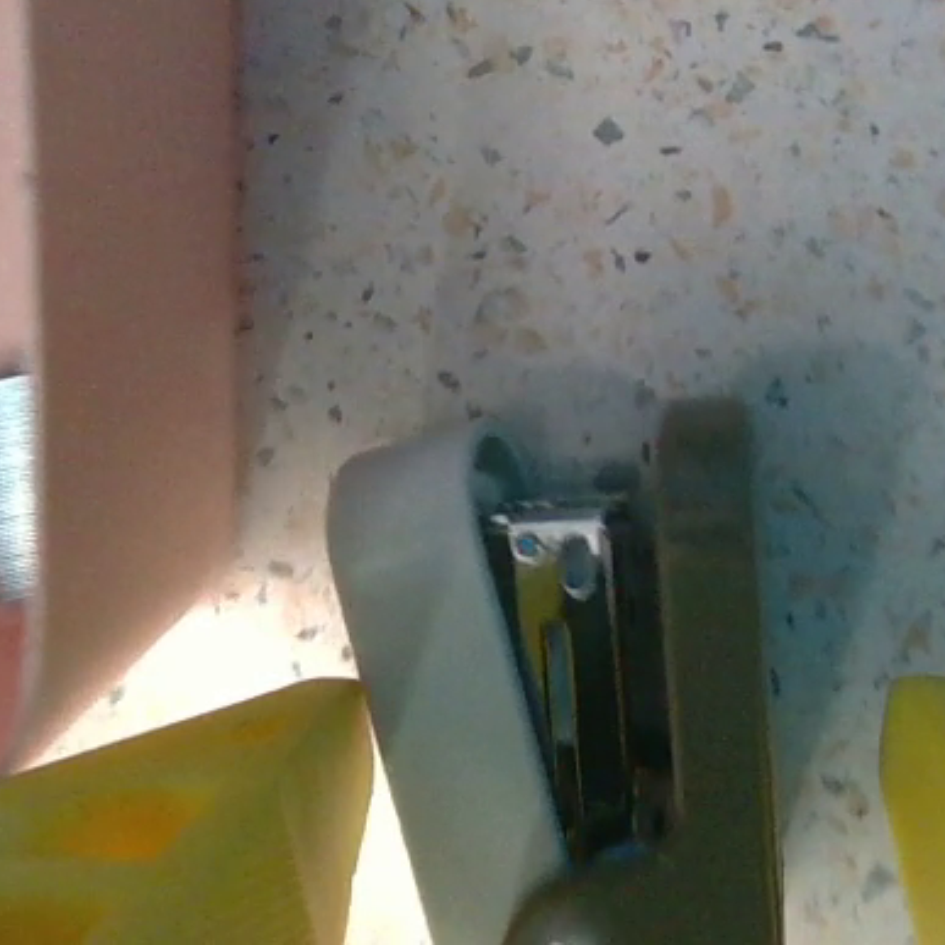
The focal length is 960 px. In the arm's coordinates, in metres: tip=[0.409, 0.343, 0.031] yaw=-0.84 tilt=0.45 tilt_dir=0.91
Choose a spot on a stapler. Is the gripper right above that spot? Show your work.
Stapler: pixel (560, 645)
Where the gripper would land: (623, 723)
Offset right in the image ≈ -0.005 m
Offset up in the image ≈ 0.009 m
Image right, in the arm's axes = (cos(yaw), sin(yaw)) = (cos(-0.84), sin(-0.84)) = (0.667, -0.745)
Image up, in the arm's axes = (-sin(yaw), cos(yaw)) = (0.745, 0.667)
Move = offset right × image right + offset up × image up = -0.005 × (0.667, -0.745) + 0.009 × (0.745, 0.667) = (0.003, 0.010) m
New position = tip + move = (0.409, 0.343) + (0.003, 0.010) = (0.412, 0.353) m
Distance to move = √(0.003² + 0.010²) = 0.010 m
Lined up (within 0.02 m)? 0.010 < 0.02, so yes
